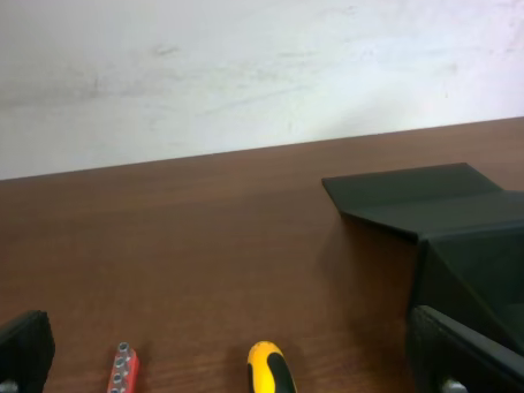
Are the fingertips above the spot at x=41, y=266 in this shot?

no

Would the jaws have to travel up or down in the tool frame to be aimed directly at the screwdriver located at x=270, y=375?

down

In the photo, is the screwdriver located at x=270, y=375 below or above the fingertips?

below

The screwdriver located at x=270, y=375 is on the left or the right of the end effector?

right

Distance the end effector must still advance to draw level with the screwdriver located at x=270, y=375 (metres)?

about 0.093 m

